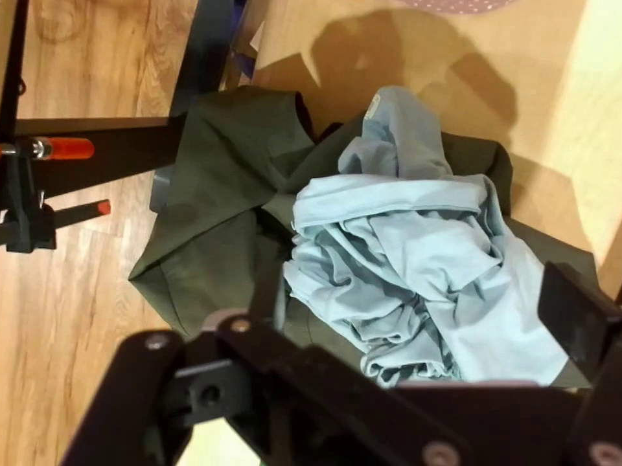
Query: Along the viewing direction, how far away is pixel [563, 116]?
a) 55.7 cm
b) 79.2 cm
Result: a)
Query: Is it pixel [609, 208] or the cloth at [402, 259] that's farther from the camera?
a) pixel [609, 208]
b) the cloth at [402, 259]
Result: a)
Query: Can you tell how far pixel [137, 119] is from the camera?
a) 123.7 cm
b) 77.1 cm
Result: b)
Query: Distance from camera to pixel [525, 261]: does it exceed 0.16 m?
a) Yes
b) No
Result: a)
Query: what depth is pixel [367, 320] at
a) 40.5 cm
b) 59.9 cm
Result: a)
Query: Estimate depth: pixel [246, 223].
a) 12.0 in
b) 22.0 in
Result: b)
